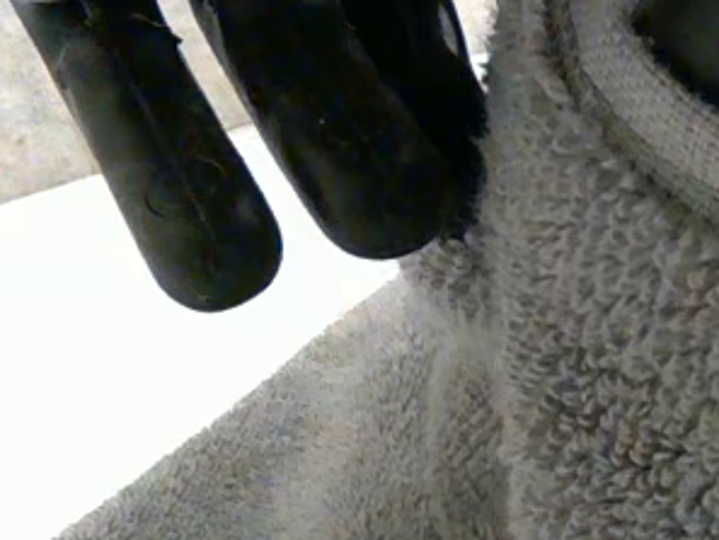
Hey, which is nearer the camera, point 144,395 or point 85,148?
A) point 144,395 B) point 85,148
A

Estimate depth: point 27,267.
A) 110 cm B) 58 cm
B

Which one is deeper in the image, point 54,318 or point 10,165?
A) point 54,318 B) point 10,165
B

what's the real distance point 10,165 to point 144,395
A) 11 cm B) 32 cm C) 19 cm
B

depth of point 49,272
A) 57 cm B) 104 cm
A

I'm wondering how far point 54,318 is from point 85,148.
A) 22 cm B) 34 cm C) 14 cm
A

